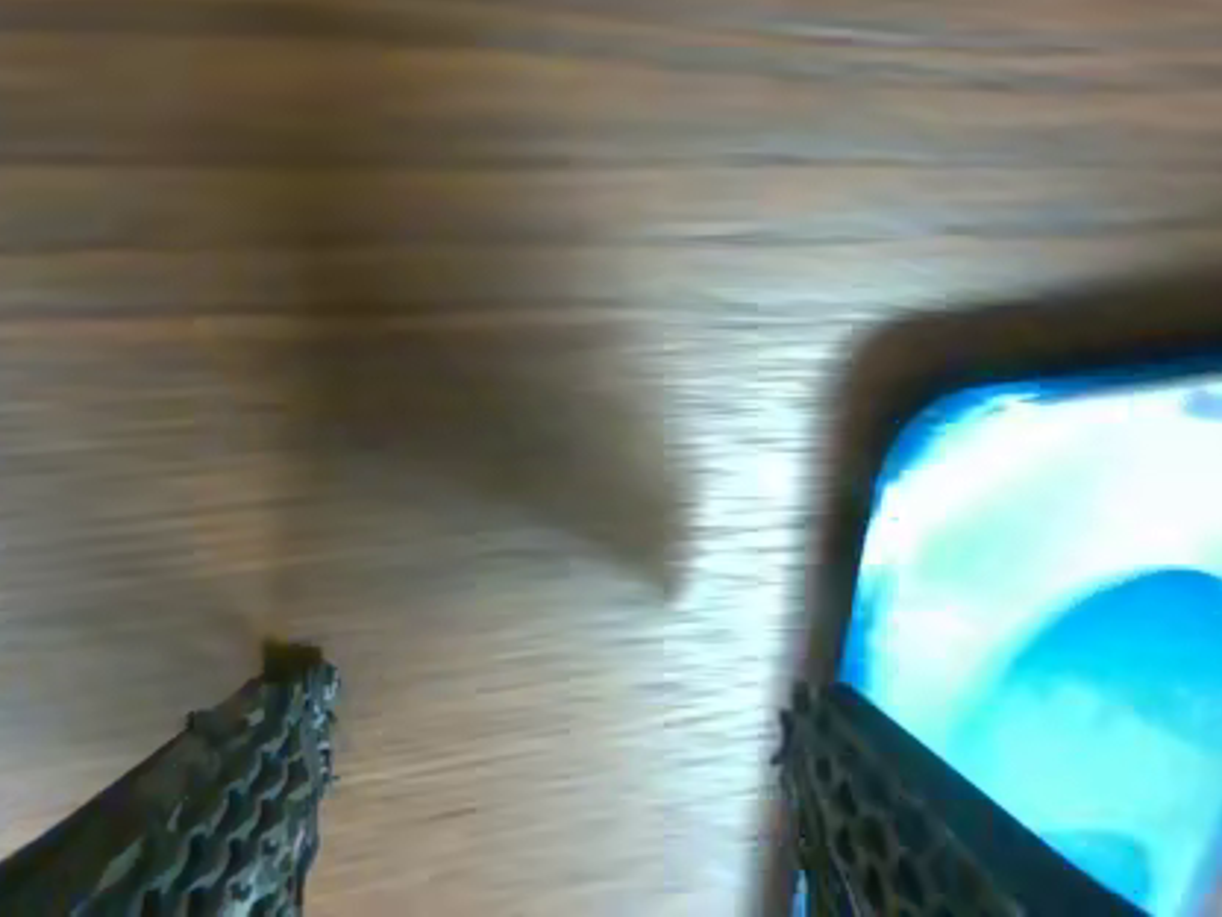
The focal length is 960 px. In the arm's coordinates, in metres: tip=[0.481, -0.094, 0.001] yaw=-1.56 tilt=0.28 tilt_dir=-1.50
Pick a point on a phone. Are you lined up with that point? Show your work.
Phone: pixel (1129, 639)
Spot straight below the gripper: (538, 664)
Error right in the picture ≈ 0.073 m
Error up in the picture ≈ -0.005 m (measured in the arm's xy plane; from this camera angle, the point appears above the landing spot)
Picture right, in the arm's axes = (cos(yaw), sin(yaw)) = (cos(-1.56), sin(-1.56)) = (0.011, -1.000)
Picture up, in the arm's axes = (-sin(yaw), cos(yaw)) = (1.000, 0.011)
Move = error right * picture right + error up * picture up = 0.073 * (0.011, -1.000) + (-0.005) * (1.000, 0.011) = (-0.004, -0.073) m
Target = tip + move = (0.481, -0.094) + (-0.004, -0.073) = (0.477, -0.167) m
Length of the move = sqrt((-0.004)^2 + (-0.073)^2) = 0.073 m
Lined up (within 0.02 m)? 0.073 >= 0.02, so no
